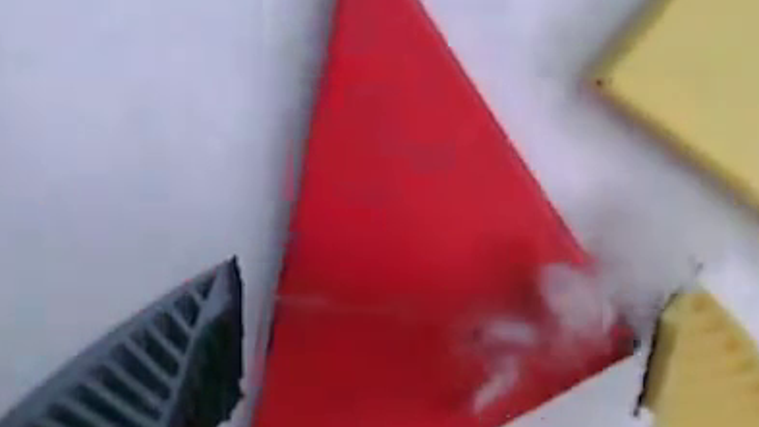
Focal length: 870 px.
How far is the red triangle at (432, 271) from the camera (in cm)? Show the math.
Real span ≈ 4.7 cm
Endpoints: (286, 244), (624, 308)
Apparent span = √((624 − 286)² + (308 − 244)²) = 344 px
Depth = focal length × real span / apparent span = 870 × 4.7 / 344 = 11.9 cm
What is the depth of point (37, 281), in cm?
13.0
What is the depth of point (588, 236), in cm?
11.9
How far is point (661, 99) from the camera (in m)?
0.106
